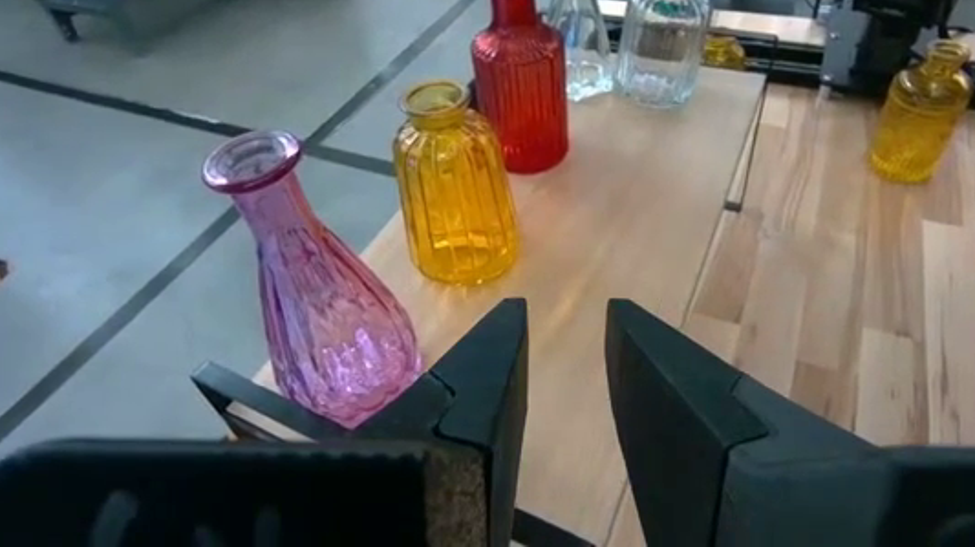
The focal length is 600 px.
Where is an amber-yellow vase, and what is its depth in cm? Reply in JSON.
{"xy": [449, 163], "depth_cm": 29.5}
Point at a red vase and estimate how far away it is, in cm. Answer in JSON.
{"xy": [518, 50], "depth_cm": 35.6}
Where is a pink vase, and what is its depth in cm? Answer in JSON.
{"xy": [346, 361], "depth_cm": 25.3}
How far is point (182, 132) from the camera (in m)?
2.488
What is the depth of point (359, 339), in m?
0.255
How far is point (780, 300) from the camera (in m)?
0.494
